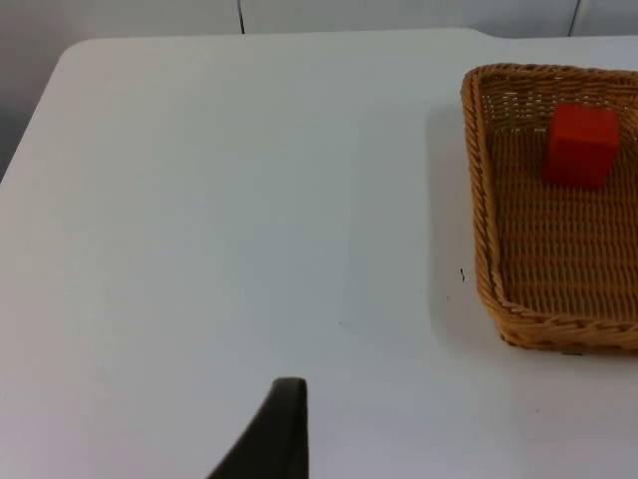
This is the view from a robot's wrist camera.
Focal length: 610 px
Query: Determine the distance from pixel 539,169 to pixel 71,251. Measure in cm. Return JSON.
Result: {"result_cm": 42.7}
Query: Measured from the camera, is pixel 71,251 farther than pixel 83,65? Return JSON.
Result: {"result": false}
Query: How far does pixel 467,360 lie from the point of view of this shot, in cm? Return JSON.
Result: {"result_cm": 45.5}
